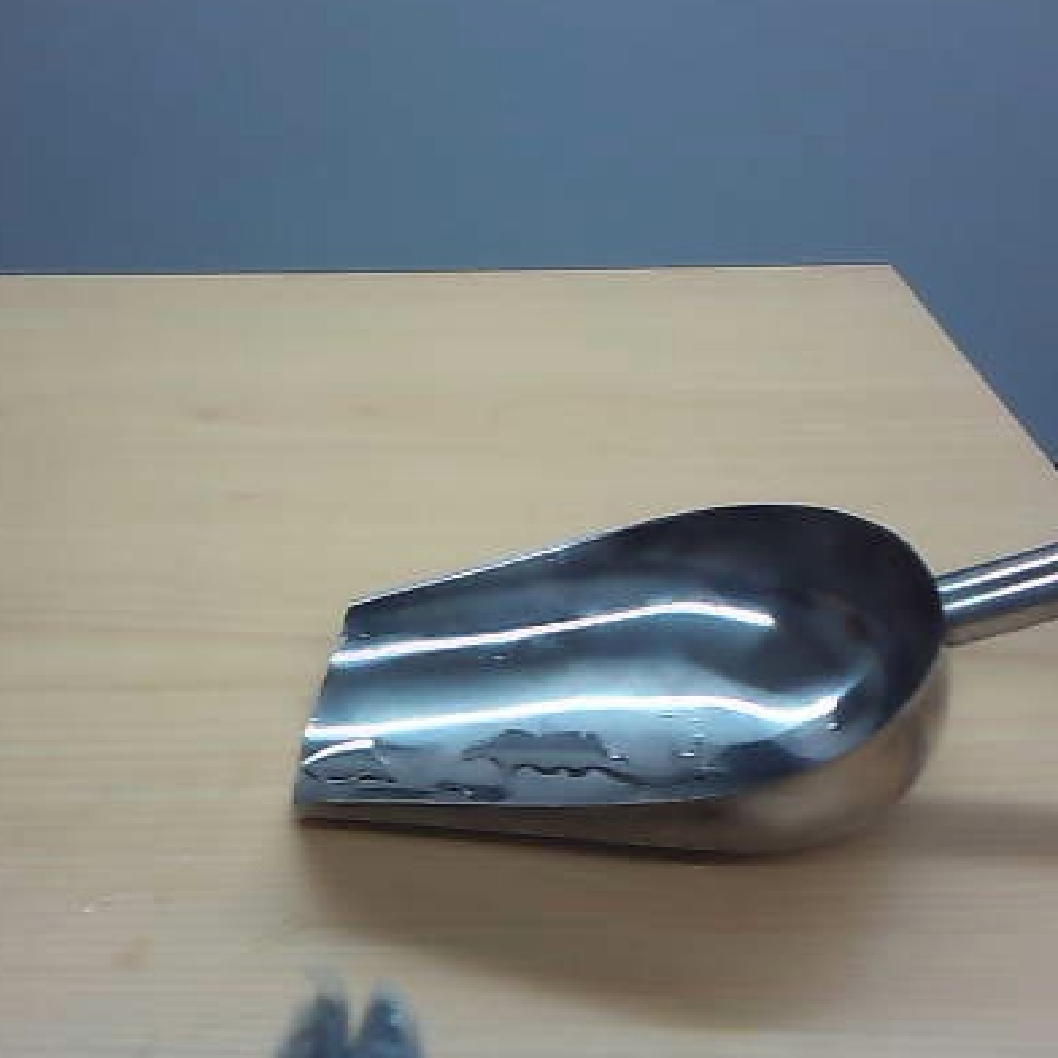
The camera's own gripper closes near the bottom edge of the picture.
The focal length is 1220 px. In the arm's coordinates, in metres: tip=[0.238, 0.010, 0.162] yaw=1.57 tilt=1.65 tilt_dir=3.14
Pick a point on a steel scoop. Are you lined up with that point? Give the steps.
Steel scoop: pixel (646, 676)
Where the gripper would land if lowered straight down: below the image
Error right in the image ~ 0.050 m
Error up in the image ~ 0.218 m
Image right, in the arm's axes = (cos(yaw), sin(yaw)) = (cos(1.57), sin(1.57)) = (0.001, 1.000)
Image up, in the arm's axes = (-sin(yaw), cos(yaw)) = (-1.000, 0.001)
Move = error right * image right + error up * image up = 0.050 * (0.001, 1.000) + 0.218 * (-1.000, 0.001) = (-0.218, 0.050) m
Target = tip + move = (0.238, 0.010) + (-0.218, 0.050) = (0.020, 0.060) m
Length of the move = sqrt((-0.218)**2 + 0.050**2) = 0.224 m
Lined up (within 0.02 m)? 0.224 >= 0.02, so no
